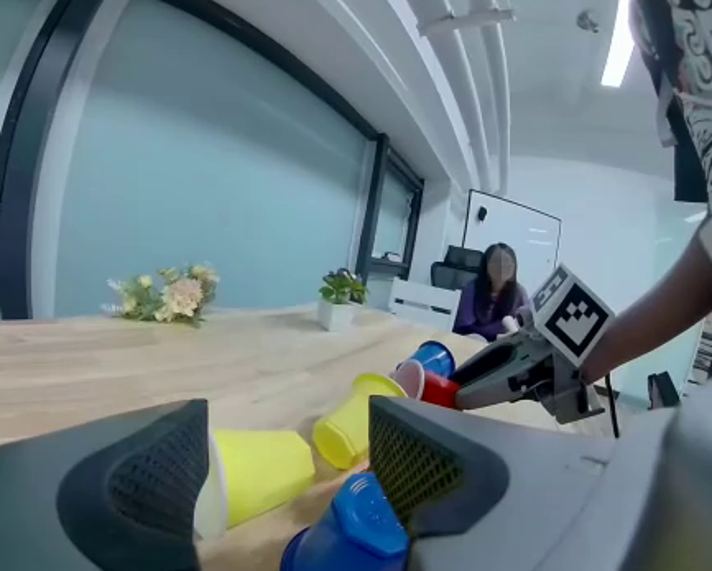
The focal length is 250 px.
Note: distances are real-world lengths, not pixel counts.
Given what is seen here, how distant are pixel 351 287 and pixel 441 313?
3.023 ft

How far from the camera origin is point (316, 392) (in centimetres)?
31.1

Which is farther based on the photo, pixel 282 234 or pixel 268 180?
pixel 282 234

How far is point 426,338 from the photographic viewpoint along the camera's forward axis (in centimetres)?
69.1

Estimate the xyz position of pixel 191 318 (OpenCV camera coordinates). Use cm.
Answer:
(-31.3, 6.8, 40.5)

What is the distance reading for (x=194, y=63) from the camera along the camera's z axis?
557mm

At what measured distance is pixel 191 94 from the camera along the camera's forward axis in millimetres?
591

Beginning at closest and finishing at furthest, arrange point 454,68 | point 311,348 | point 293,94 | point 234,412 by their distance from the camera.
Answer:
point 234,412
point 311,348
point 293,94
point 454,68

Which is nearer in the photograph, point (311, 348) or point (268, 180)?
point (311, 348)

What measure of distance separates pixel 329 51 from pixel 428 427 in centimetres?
129.2

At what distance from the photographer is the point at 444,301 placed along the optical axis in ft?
4.40

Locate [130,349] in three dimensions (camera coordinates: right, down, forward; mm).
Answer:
(-310, 97, 252)

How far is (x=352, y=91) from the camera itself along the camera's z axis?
1119 millimetres

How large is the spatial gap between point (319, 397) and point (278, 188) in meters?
0.98

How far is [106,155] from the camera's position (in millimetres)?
429

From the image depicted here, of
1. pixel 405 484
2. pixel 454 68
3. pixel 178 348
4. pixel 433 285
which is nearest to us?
pixel 405 484

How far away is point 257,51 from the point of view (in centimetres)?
73.8

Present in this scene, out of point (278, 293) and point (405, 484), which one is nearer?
point (405, 484)

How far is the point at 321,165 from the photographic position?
1242 millimetres

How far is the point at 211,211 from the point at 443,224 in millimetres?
2082

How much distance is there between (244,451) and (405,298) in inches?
51.02

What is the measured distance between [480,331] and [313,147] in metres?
1.38

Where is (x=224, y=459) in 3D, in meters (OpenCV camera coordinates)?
(-0.064, 0.095, 0.103)
